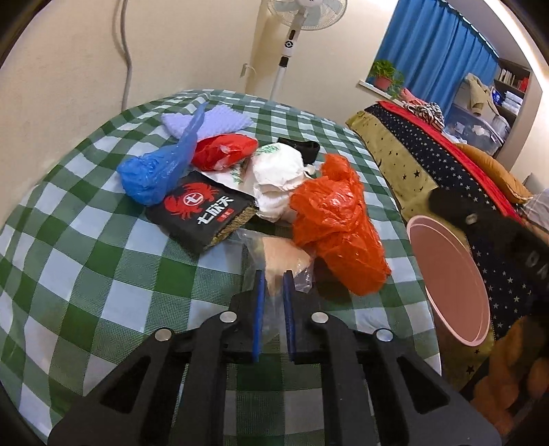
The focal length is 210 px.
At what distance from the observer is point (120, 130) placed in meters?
0.217

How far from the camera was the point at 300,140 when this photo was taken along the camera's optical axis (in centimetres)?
35.1

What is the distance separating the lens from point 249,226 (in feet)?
0.611

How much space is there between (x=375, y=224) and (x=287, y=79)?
4.604 feet

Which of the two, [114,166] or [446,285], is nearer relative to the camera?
[114,166]

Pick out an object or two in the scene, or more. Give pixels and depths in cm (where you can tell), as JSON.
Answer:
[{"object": "blue bag", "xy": [154, 168], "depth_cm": 15.0}, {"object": "clear plastic bag", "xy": [275, 256]}, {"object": "black crab-printed packet", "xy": [201, 209], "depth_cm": 15.9}, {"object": "orange bag", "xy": [335, 223], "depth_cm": 13.8}, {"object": "red bag", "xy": [223, 151], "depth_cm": 19.0}, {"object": "checked table", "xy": [86, 274]}]

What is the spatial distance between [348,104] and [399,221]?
144.1cm

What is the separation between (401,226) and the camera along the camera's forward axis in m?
0.243

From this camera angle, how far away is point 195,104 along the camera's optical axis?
13.51 inches

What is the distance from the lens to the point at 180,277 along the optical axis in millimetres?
135

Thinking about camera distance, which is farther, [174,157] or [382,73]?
[382,73]

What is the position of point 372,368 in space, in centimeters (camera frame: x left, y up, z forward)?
(-3.5, -5.2, 5.7)

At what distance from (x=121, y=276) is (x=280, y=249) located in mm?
116

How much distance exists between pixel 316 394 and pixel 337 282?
0.093m

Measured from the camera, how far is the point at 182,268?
0.139 metres

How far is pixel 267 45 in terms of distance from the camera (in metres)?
1.043

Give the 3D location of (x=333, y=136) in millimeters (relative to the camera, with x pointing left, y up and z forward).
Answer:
(-131, 193, 424)

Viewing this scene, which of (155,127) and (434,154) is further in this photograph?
(434,154)
